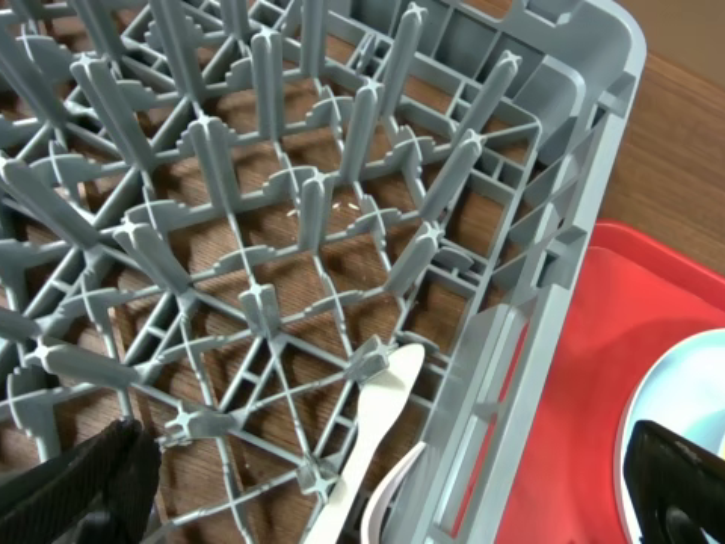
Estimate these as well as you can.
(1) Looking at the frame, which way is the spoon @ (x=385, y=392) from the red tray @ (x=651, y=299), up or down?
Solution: down
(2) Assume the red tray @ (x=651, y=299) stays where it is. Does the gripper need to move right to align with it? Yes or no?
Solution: yes
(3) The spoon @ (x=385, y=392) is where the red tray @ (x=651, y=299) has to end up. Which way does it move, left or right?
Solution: left
